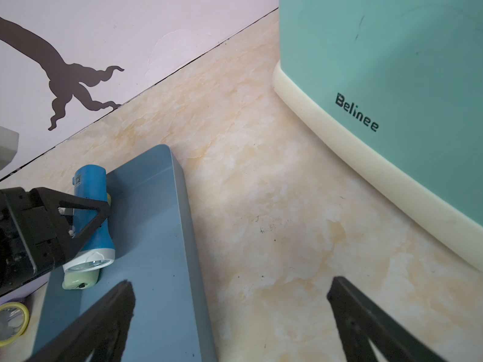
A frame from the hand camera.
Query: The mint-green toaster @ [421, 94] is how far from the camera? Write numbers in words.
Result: Twelve centimetres.
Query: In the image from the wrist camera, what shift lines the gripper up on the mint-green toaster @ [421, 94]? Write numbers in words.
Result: Eleven centimetres right and seven centimetres up.
